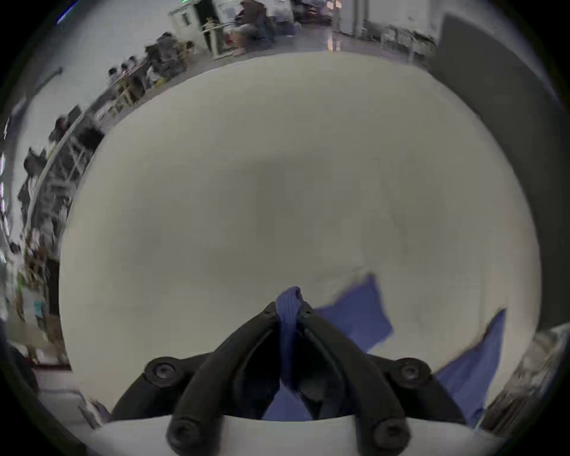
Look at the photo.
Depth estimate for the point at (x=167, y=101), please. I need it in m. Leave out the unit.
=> 0.38
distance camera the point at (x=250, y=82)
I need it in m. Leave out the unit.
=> 0.33
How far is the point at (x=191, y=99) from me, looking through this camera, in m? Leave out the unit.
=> 0.34
